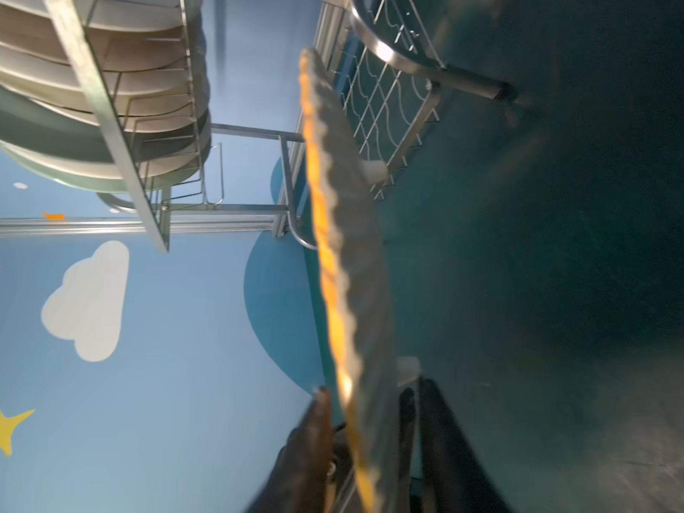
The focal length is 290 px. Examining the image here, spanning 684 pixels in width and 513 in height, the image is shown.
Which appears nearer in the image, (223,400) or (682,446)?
(682,446)

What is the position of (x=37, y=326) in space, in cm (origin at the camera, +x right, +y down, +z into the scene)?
(-71.1, 15.2, 75.3)

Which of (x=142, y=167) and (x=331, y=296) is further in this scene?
(x=142, y=167)

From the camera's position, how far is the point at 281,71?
22.87 inches

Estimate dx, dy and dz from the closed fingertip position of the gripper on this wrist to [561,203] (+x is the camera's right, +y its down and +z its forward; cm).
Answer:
(17.2, -8.6, 12.3)

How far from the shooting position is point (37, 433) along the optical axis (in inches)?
26.96

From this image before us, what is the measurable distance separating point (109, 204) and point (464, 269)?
0.463 metres

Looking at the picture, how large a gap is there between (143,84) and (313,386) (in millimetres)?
817

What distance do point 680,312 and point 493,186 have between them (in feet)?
0.535

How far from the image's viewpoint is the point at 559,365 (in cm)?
23.2

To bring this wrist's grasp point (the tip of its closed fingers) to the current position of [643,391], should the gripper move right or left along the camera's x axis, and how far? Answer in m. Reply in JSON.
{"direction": "right", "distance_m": 0.195}

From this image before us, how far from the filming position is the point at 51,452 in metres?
0.679

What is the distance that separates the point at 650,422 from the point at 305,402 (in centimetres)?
80.0

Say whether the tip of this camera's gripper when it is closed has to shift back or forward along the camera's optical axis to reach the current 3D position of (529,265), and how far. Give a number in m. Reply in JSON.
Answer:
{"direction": "forward", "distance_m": 0.153}

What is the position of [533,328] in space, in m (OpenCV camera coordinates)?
(0.175, 0.060, 0.251)

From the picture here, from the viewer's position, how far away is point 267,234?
104.1 cm

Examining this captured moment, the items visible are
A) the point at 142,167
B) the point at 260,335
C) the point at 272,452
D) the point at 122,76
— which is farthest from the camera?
the point at 260,335

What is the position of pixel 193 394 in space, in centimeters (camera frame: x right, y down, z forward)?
(-37.6, 32.8, 79.4)

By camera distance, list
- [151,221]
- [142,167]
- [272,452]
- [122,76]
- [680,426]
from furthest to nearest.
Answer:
[272,452], [151,221], [142,167], [122,76], [680,426]

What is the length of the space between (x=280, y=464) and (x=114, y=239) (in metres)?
1.028

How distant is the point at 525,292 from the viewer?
10.08 inches

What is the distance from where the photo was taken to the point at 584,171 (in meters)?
0.203

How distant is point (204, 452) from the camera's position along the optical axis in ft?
2.478

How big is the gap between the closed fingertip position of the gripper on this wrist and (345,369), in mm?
39

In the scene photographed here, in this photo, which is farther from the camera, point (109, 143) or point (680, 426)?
point (109, 143)

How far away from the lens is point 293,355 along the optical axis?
905 millimetres

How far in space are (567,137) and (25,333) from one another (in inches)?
42.53
